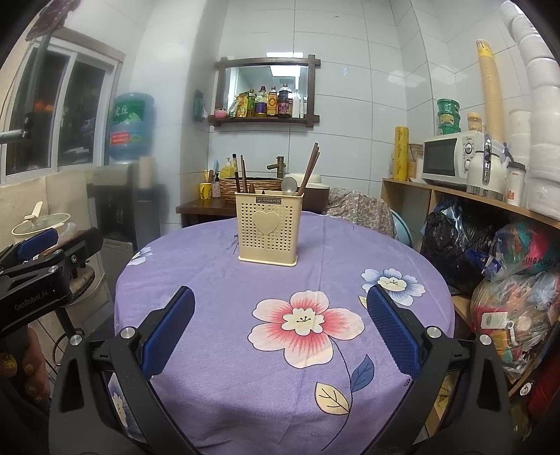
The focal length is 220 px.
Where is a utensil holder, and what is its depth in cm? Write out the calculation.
Position in the image: (269, 217)
Edge pixels: (237, 224), (298, 230)
Apparent size = √((298 - 237)² + (230 - 224)²) = 61 px
Physical size ≈ 13.1 cm
Distance from the camera = focal length · physical size / apparent size = 220 · 13.1 / 61 = 47.2 cm
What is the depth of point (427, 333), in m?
0.061
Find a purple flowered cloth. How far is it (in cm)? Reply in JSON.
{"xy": [280, 364], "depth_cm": 21.2}
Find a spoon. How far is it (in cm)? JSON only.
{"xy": [288, 185], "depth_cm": 46.6}
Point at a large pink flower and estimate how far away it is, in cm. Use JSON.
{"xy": [300, 326], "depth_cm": 28.0}
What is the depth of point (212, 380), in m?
0.178
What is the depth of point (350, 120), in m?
1.328
